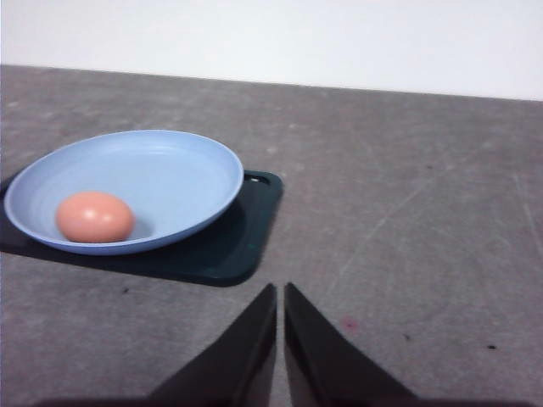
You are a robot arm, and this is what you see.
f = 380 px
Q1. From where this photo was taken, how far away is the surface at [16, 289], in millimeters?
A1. 273 mm

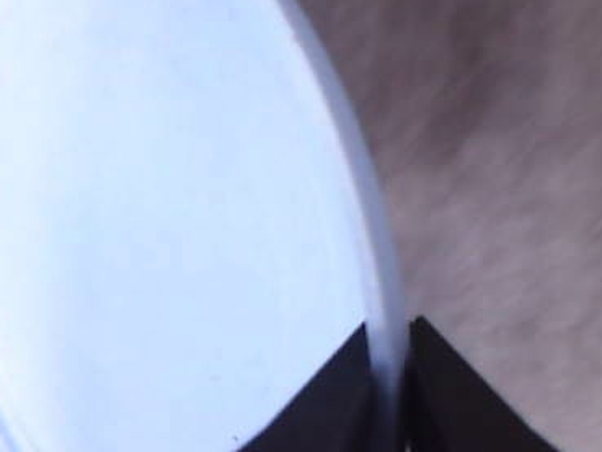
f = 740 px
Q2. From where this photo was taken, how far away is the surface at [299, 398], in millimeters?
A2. 96 mm

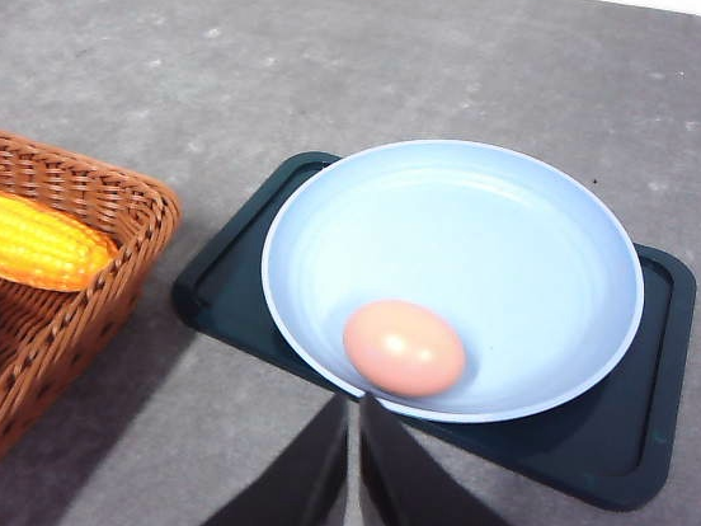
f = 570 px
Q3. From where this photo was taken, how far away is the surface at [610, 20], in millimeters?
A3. 549 mm

